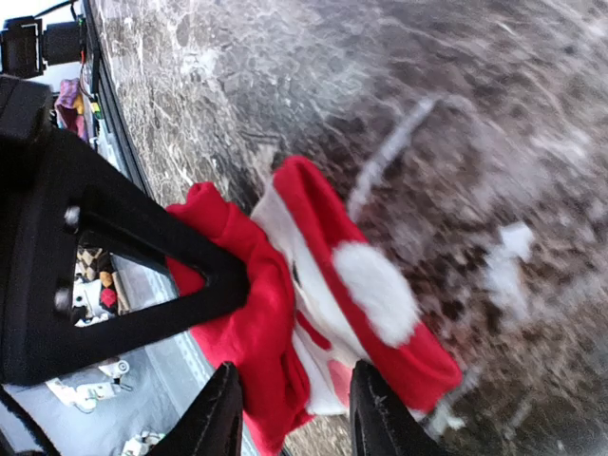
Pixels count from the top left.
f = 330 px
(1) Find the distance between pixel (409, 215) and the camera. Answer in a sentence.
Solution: Along the camera's viewing axis, pixel (409, 215) is 69mm out.
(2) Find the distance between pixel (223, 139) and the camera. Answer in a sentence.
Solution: Along the camera's viewing axis, pixel (223, 139) is 123mm out.
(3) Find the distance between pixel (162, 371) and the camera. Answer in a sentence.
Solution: Along the camera's viewing axis, pixel (162, 371) is 476mm out.
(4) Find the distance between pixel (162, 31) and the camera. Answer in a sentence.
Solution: Along the camera's viewing axis, pixel (162, 31) is 147mm out.
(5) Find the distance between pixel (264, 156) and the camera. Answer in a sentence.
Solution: Along the camera's viewing axis, pixel (264, 156) is 105mm out.
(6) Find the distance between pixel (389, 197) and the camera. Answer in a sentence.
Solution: Along the camera's viewing axis, pixel (389, 197) is 72mm out.
